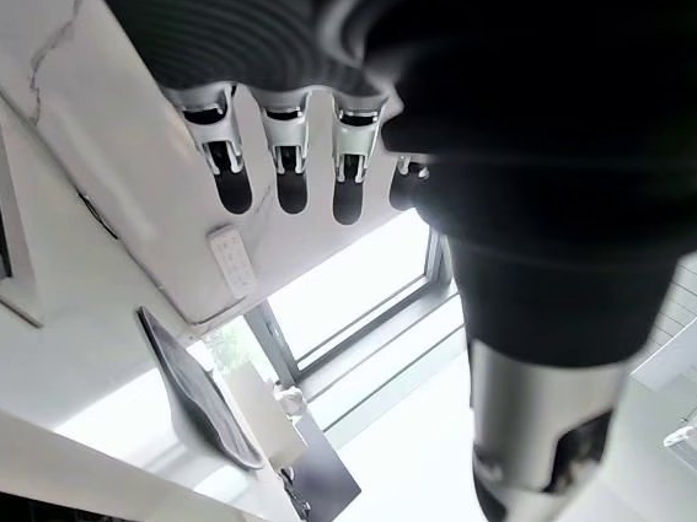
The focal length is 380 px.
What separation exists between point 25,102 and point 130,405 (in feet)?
1.676

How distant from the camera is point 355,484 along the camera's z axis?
1228mm

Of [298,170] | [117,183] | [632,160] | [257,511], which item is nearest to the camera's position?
[632,160]

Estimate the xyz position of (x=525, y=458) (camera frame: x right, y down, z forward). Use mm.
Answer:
(34, 38, 70)

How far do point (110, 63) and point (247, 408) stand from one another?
82.1 cm

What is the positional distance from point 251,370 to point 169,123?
0.689 m

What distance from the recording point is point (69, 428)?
0.611 feet

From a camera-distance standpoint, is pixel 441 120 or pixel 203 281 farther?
pixel 203 281

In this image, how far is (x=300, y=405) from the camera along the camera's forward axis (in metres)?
1.086

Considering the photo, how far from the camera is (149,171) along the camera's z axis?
695mm

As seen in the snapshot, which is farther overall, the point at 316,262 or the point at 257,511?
the point at 316,262

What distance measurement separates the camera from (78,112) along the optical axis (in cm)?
58.6

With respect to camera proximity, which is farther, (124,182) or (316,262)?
(316,262)

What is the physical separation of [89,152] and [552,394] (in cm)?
74.5

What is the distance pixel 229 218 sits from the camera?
851 millimetres

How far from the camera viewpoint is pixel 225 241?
0.850 meters

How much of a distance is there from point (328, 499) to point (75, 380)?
4.136 feet

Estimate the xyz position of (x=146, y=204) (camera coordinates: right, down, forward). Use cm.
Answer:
(-37.9, -10.5, 72.4)

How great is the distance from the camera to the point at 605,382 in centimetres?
6.2

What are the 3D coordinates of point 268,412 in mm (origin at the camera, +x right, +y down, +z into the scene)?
(-217, 409, 1004)

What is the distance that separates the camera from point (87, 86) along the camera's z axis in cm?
57.6

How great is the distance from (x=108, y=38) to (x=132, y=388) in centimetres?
51.8

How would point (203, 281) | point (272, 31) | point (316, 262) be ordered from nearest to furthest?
point (272, 31), point (203, 281), point (316, 262)
